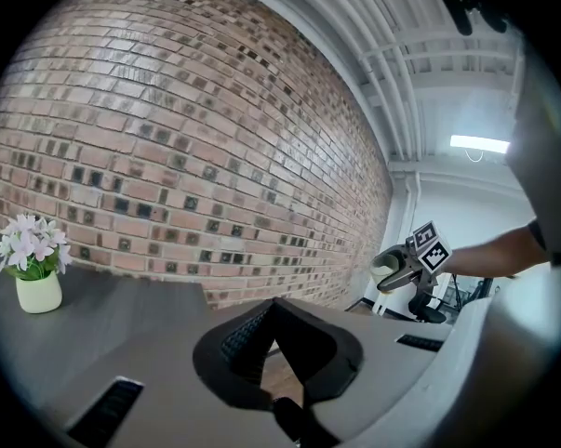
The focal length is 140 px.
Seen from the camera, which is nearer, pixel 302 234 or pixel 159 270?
pixel 159 270

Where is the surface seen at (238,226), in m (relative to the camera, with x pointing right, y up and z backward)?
(-0.168, -0.009, -0.550)

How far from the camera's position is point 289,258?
0.781 meters

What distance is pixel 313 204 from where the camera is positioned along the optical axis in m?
0.821

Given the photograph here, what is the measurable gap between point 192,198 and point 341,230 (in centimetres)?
107.6

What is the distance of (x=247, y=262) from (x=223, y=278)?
12.3 centimetres

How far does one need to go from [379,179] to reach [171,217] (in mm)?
2122

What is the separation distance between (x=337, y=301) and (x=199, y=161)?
1.837 m

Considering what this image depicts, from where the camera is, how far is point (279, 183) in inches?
24.97

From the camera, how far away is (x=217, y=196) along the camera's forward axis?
474 millimetres

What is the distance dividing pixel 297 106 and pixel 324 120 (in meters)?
0.236

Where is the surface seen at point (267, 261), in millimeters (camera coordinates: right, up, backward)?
(-64, -188, -682)

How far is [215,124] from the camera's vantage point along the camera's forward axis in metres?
0.407

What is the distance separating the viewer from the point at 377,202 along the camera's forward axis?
167.5cm

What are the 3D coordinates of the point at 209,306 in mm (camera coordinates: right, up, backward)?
(-310, -365, -526)

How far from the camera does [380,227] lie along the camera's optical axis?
6.721ft

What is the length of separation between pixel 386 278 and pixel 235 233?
1.701 feet

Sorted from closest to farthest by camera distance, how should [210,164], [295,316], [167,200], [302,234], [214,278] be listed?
[295,316] → [167,200] → [210,164] → [214,278] → [302,234]

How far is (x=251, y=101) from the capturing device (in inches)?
18.16

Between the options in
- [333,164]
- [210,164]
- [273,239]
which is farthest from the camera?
[333,164]

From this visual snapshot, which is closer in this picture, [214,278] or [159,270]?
[159,270]

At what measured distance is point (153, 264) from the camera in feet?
1.204

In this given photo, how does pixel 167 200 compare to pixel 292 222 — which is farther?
pixel 292 222
